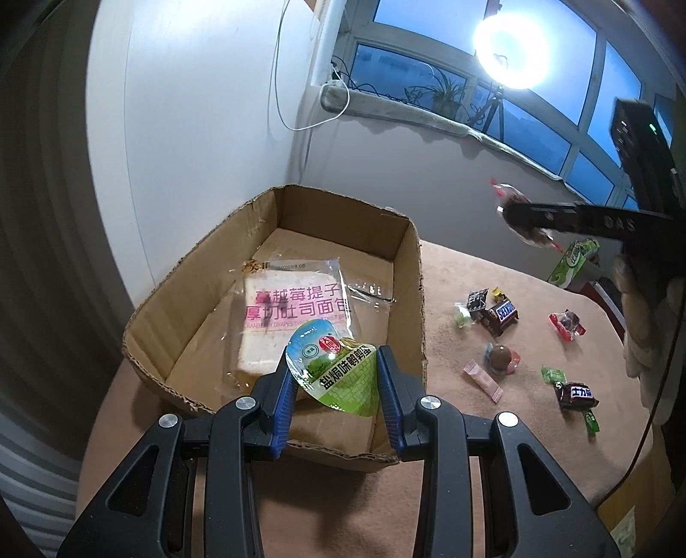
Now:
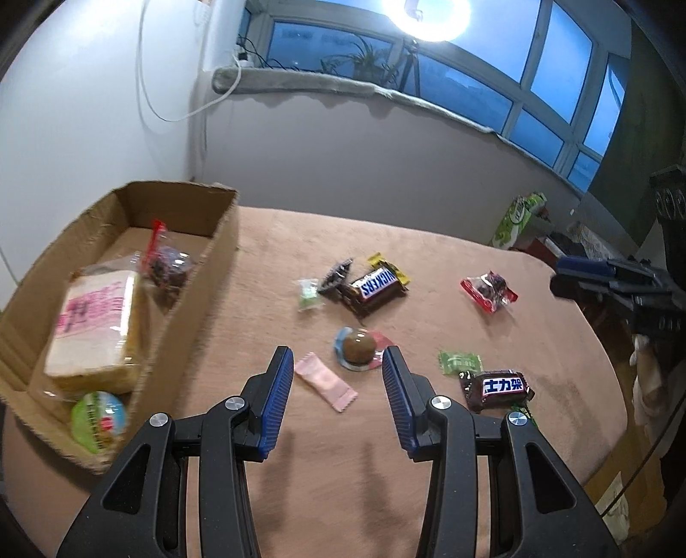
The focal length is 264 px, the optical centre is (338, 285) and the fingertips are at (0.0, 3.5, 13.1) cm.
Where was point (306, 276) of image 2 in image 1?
[454, 299]
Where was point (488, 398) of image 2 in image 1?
[574, 401]
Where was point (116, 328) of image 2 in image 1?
[344, 330]
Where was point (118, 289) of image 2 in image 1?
[335, 290]
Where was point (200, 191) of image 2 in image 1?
[370, 210]
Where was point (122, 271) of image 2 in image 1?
[317, 273]
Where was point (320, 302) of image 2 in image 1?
[470, 321]
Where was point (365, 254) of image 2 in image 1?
[488, 286]
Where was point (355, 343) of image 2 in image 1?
[500, 354]
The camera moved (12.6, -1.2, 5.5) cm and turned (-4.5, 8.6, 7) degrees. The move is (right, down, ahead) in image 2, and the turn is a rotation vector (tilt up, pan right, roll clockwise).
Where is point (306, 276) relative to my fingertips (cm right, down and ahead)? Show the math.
Match in image 1: (454, 299)
Lens distortion: too large to triangulate
Estimated depth: about 26.3 cm
Right of the camera = (x - centre x) * depth / focal length = (306 - 338) * 26.3 / 264 = -3.2 cm
Down from the camera = (y - centre y) * depth / focal length = (276 - 285) * 26.3 / 264 = -0.9 cm
Offset = (right, down, depth) - fingertips = (-3.2, -0.9, 26.3) - (0.0, 3.5, 13.1) = (-3.2, -4.4, 13.2) cm
Between the fingers? no
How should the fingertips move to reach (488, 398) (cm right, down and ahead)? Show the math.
Match in image 1: (574, 401)
Lens distortion: too large to triangulate
Estimated depth: about 18.2 cm
Right of the camera: about 12.7 cm
Down from the camera: about 9.6 cm
Offset = (right, down, depth) - fingertips = (12.7, 9.6, 18.2) - (0.0, 3.5, 13.1) = (12.7, 6.1, 5.1) cm
Between the fingers? no
